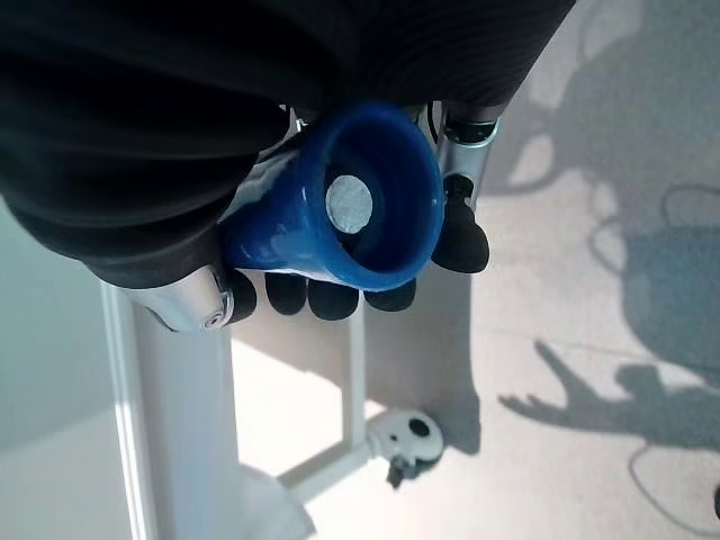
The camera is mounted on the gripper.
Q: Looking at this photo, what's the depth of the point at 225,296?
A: 9.8 centimeters
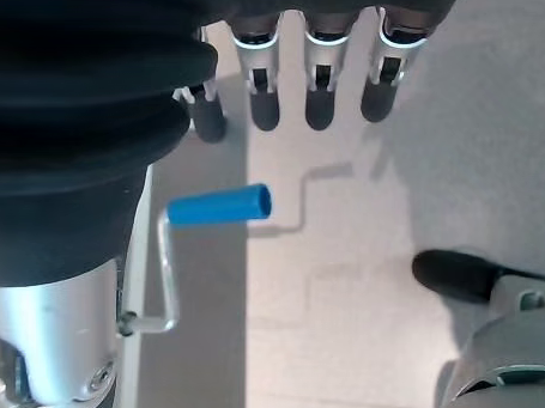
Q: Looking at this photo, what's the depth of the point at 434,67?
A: 64.4 centimeters
